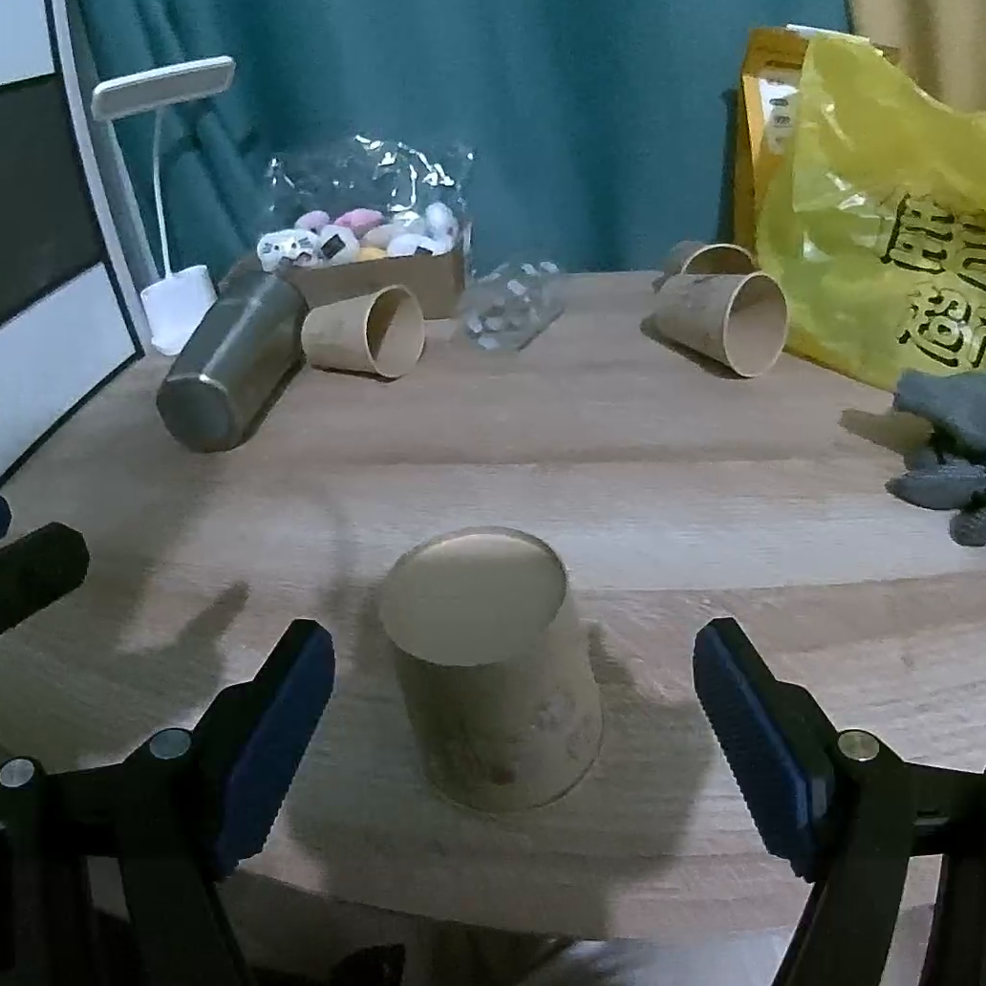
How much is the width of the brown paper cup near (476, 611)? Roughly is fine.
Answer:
about 53 millimetres
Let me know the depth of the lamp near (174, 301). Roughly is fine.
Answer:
about 573 millimetres
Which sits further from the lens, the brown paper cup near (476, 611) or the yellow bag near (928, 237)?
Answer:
the yellow bag
